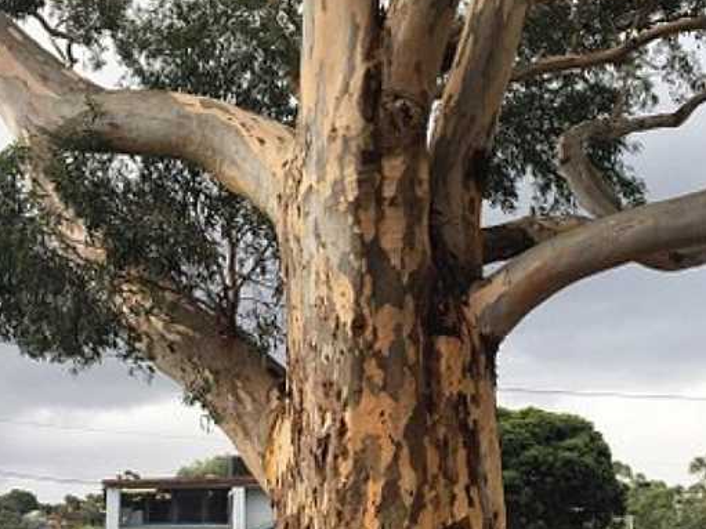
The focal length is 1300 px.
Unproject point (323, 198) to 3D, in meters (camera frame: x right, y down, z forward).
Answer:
(-0.20, -0.46, 9.09)

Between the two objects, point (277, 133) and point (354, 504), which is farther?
point (277, 133)

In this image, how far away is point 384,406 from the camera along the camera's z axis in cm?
852

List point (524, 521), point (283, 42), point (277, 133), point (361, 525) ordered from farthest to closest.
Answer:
point (524, 521), point (283, 42), point (277, 133), point (361, 525)

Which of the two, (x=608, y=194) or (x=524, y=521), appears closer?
(x=608, y=194)

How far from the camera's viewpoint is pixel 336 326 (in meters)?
8.77

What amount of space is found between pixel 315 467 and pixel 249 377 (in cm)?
239

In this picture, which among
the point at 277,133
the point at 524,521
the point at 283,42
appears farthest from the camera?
the point at 524,521

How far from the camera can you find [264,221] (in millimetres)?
11943

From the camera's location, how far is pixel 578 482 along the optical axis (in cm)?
3585

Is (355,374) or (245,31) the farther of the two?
(245,31)

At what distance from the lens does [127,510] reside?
4545 cm

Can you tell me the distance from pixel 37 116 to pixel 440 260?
13.8 feet

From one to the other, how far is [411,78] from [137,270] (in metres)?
3.39

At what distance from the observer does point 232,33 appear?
41.6 ft

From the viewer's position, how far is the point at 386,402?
28.0 ft

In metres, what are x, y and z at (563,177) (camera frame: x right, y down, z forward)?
(2.27, -0.94, 14.07)

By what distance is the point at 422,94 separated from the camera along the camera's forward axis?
9.22 meters

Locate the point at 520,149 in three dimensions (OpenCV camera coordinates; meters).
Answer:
(1.84, -1.26, 14.35)

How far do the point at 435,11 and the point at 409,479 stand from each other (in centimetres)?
319

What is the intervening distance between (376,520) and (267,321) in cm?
414

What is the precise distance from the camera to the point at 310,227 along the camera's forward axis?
9.17m

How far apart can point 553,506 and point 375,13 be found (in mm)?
28284
